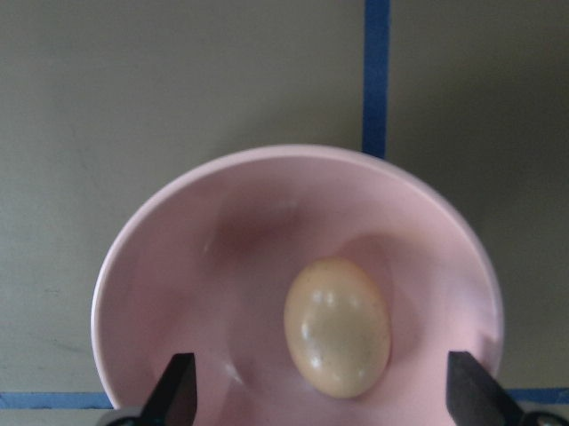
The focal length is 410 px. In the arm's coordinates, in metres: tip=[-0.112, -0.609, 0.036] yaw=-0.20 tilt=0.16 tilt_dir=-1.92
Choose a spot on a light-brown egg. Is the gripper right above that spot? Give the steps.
Light-brown egg: at (339, 327)
Spot straight below the gripper: (318, 361)
Error right in the picture ≈ 0.008 m
Error up in the picture ≈ 0.015 m
Picture right, in the arm's axes = (cos(yaw), sin(yaw)) = (cos(-0.20), sin(-0.20)) = (0.980, -0.199)
Picture up, in the arm's axes = (-sin(yaw), cos(yaw)) = (0.199, 0.980)
Move = error right * picture right + error up * picture up = 0.008 * (0.980, -0.199) + 0.015 * (0.199, 0.980) = (0.011, 0.013) m
New position = tip + move = (-0.112, -0.609) + (0.011, 0.013) = (-0.101, -0.596) m
Length of the move = sqrt(0.011^2 + 0.013^2) = 0.017 m
Lined up (within 0.02 m)? 0.017 < 0.02, so yes
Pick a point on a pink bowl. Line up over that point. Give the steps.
Pink bowl: at (179, 221)
Spot straight below the gripper: (318, 361)
Error right in the picture ≈ -0.049 m
Error up in the picture ≈ 0.059 m
Picture right, in the arm's axes = (cos(yaw), sin(yaw)) = (cos(-0.20), sin(-0.20)) = (0.980, -0.199)
Picture up, in the arm's axes = (-sin(yaw), cos(yaw)) = (0.199, 0.980)
Move = error right * picture right + error up * picture up = -0.049 * (0.980, -0.199) + 0.059 * (0.199, 0.980) = (-0.036, 0.068) m
New position = tip + move = (-0.112, -0.609) + (-0.036, 0.068) = (-0.148, -0.541) m
Length of the move = sqrt((-0.036)^2 + 0.068^2) = 0.077 m
Lined up before moving (within 0.02 m)? 0.077 >= 0.02, so no
